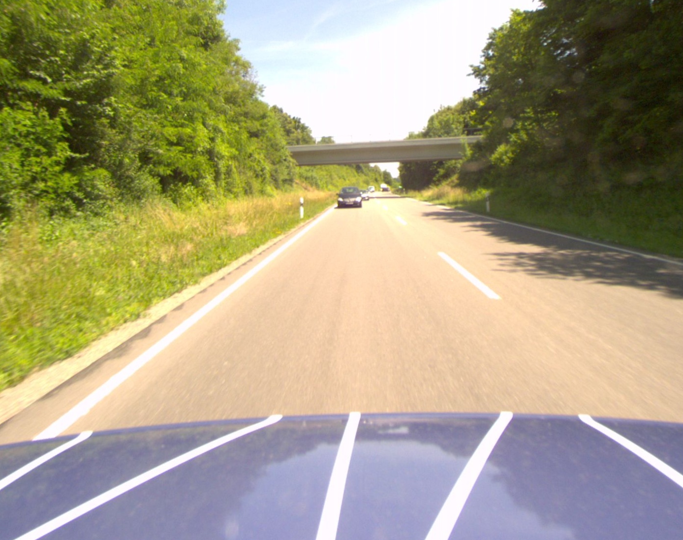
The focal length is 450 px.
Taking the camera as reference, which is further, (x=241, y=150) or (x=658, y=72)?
(x=241, y=150)

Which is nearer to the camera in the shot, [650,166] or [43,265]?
[43,265]

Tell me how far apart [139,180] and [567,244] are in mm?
13449

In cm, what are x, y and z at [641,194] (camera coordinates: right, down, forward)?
(1176, -296, 1693)

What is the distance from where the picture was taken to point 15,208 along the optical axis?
29.3 ft

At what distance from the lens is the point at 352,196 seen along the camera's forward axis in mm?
31578

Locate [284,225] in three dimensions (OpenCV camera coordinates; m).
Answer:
(-2.25, -1.82, 17.80)

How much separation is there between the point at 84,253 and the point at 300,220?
1434cm

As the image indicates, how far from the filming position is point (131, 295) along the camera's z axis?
25.2ft

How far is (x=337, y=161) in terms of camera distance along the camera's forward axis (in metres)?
58.1

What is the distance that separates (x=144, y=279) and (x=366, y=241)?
6.64m

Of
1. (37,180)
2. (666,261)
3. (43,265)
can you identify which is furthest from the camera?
(37,180)

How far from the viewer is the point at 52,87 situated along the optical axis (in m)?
10.5

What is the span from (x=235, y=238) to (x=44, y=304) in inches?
312

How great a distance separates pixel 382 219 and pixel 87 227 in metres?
13.1

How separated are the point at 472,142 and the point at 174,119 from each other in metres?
40.7

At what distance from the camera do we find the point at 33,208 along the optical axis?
1027 centimetres

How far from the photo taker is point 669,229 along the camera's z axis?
12823mm

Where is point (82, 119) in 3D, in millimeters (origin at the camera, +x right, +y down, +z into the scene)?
(-7776, -4521, 13125)

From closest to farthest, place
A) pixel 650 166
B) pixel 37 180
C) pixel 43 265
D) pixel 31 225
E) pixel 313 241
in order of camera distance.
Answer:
pixel 43 265
pixel 31 225
pixel 37 180
pixel 313 241
pixel 650 166

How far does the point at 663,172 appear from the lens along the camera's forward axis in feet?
51.0

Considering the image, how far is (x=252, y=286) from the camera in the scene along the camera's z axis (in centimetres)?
793

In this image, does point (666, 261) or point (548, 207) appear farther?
point (548, 207)
